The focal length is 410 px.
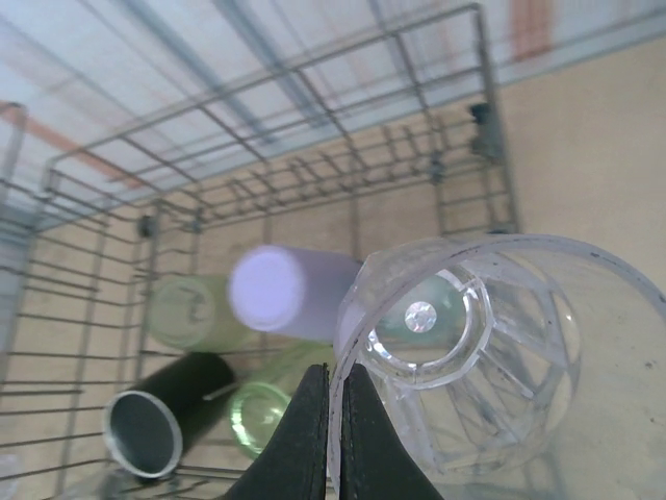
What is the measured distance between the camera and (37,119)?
536 millimetres

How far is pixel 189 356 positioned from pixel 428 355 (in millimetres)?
317

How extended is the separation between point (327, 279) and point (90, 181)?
0.57m

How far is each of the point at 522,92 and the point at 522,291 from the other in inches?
14.17

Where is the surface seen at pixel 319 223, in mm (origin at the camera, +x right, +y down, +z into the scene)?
(-13, -29, 492)

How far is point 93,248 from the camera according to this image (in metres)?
0.67

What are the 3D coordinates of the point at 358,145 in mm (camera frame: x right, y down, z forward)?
(35, -126, 506)

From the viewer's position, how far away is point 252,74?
0.48m

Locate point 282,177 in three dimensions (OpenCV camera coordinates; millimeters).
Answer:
(-64, -93, 544)

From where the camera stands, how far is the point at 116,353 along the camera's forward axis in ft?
1.88

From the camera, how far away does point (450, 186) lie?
1.425 ft

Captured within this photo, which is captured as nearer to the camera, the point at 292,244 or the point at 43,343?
the point at 292,244

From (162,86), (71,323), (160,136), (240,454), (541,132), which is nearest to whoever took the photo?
(541,132)

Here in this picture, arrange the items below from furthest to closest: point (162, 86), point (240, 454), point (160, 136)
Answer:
point (160, 136) → point (162, 86) → point (240, 454)

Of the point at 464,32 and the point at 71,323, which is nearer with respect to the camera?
the point at 464,32

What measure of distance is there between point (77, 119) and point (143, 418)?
1.328 feet

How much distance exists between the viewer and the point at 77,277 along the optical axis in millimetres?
666

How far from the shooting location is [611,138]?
382mm

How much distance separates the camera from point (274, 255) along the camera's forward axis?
0.943 ft

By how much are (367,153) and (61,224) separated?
23.34 inches

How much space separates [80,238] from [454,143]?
0.62m

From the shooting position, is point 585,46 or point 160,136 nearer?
point 585,46

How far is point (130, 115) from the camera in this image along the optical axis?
536 mm
